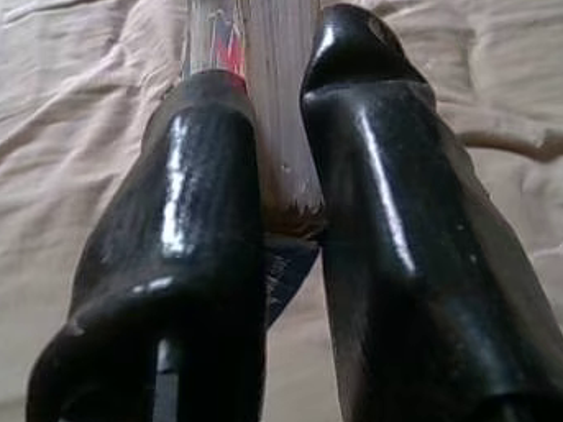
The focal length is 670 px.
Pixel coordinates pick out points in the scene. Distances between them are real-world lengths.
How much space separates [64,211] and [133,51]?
17.0cm

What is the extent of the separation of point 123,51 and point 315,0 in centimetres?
53.0

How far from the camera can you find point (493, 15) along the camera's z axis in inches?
21.44

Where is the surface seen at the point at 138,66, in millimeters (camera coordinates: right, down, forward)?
(-127, -127, 568)

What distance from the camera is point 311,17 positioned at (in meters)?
0.085

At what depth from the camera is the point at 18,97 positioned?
56.8cm

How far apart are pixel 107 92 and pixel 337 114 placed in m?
0.513

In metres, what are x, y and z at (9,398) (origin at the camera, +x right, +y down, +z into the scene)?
(-0.174, 0.119, 0.419)

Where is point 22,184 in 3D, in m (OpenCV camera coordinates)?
(-0.206, -0.020, 0.513)

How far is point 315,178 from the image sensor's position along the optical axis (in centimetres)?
8.2

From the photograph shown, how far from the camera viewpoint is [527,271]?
0.268 ft

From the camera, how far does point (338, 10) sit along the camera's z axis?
85 mm

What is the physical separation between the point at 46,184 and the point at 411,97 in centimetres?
47.7

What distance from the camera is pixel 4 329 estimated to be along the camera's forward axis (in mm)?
447

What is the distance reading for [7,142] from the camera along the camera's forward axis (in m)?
0.541

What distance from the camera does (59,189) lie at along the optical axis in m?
0.504

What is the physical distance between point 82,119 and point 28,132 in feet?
0.155
